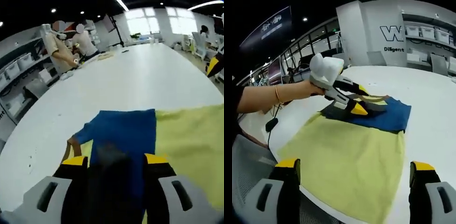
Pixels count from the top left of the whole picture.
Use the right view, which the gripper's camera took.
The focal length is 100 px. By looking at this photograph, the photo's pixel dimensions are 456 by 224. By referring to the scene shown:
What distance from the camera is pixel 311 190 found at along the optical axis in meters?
0.16

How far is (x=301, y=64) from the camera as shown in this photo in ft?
8.39

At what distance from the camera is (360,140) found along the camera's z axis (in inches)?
10.09

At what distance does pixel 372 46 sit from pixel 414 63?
1.27 m

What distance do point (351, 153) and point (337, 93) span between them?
15.6cm

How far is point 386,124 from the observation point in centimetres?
27.5

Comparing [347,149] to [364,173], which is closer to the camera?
[364,173]

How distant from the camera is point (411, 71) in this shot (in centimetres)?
68.9

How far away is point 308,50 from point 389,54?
3.67 m

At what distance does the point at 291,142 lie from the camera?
12.19 inches

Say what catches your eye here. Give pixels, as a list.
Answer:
- white table (445, 121)

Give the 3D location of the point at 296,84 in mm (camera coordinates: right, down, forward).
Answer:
(-133, -77, 245)

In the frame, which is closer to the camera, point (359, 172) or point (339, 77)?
point (359, 172)

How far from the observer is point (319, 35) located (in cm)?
314.2

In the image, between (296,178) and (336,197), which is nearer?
(296,178)

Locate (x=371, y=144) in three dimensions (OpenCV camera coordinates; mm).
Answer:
(70, 84, 236)

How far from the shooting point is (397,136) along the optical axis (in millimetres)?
229

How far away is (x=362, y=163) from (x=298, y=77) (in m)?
2.85
